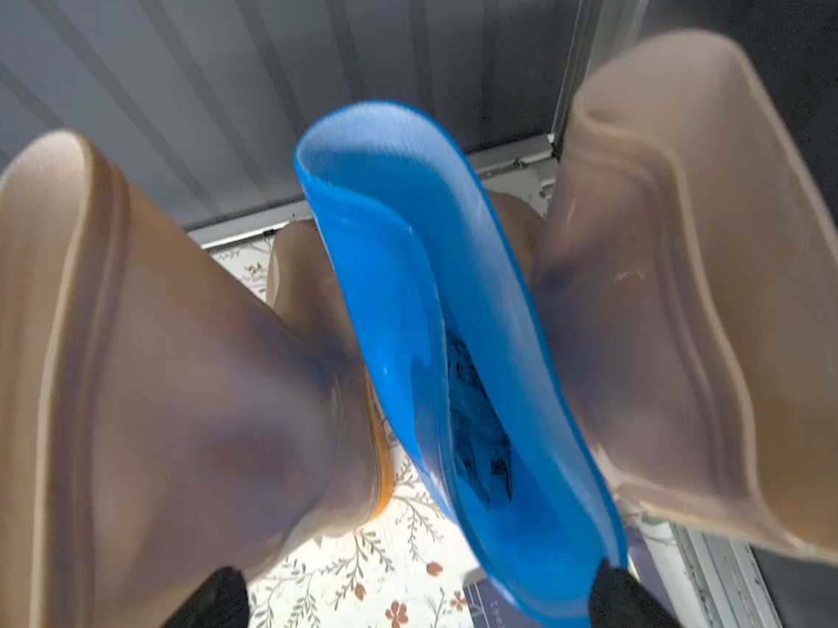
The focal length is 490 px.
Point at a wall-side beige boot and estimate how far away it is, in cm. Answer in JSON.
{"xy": [693, 286], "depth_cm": 14.0}
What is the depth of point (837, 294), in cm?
13.5
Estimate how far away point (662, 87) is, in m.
0.165
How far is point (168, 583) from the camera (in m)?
0.169
